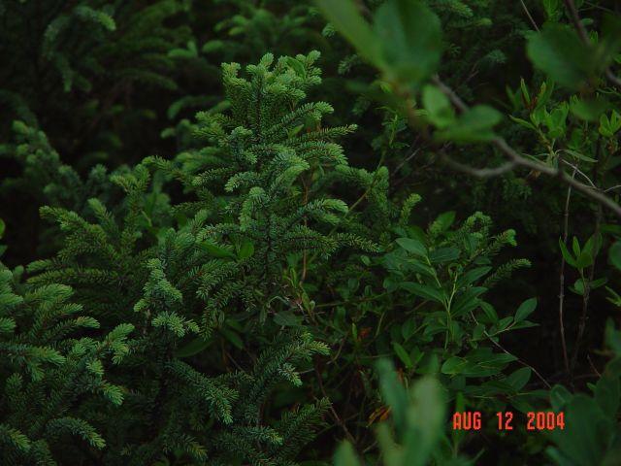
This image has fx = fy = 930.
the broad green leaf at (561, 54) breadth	0.038 m.
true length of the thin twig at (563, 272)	0.249 m.
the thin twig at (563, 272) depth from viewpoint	1.177 m.
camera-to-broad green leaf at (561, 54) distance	0.737 m.
